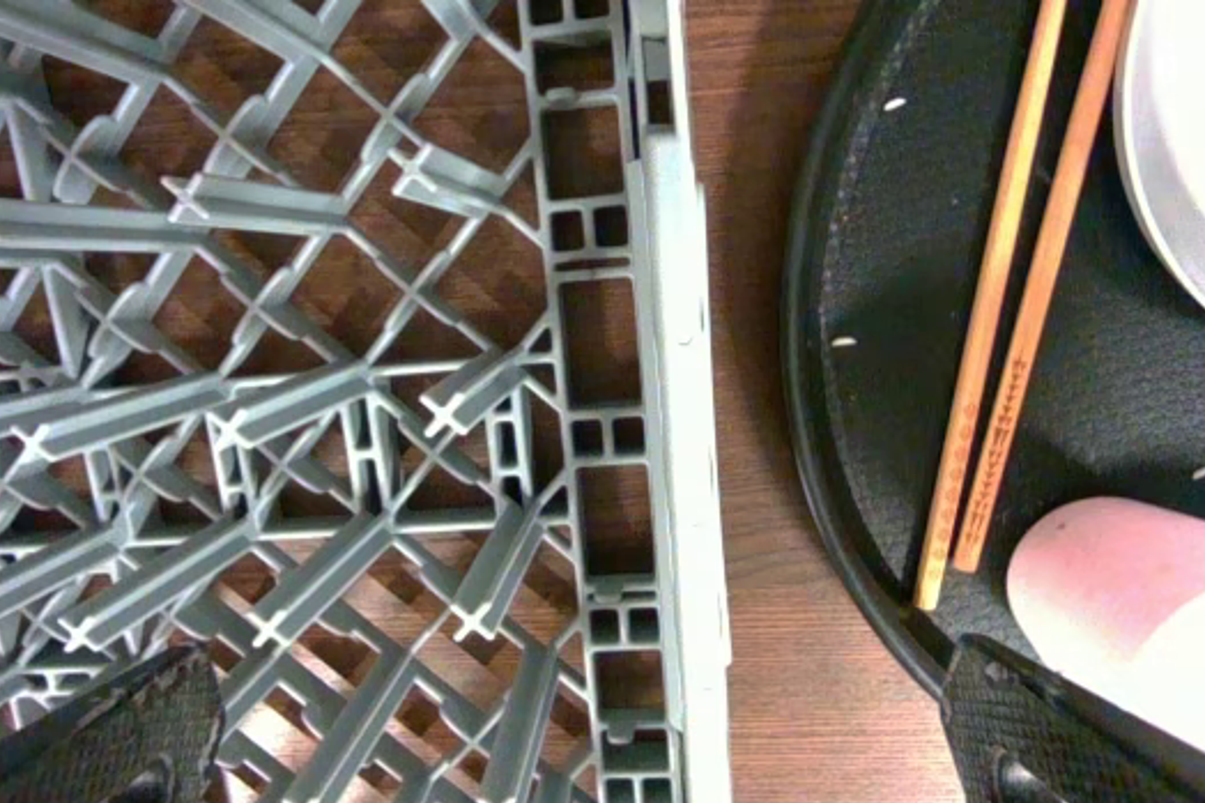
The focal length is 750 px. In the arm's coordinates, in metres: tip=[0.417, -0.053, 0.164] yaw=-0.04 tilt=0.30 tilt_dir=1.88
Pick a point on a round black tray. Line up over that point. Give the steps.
Round black tray: at (1162, 403)
Going straight down, the gripper lands at: (637, 436)
Error right in the picture: about 0.171 m
Error up in the picture: about 0.014 m
Picture right, in the arm's axes = (cos(yaw), sin(yaw)) = (cos(-0.04), sin(-0.04)) = (0.999, -0.040)
Picture up, in the arm's axes = (-sin(yaw), cos(yaw)) = (0.040, 0.999)
Move = error right * picture right + error up * picture up = 0.171 * (0.999, -0.040) + 0.014 * (0.040, 0.999) = (0.171, 0.007) m
Goal = tip + move = (0.417, -0.053) + (0.171, 0.007) = (0.588, -0.046) m
Distance to move = sqrt(0.171^2 + 0.007^2) = 0.171 m
Already lined up (within 0.02 m)? 0.171 >= 0.02, so no
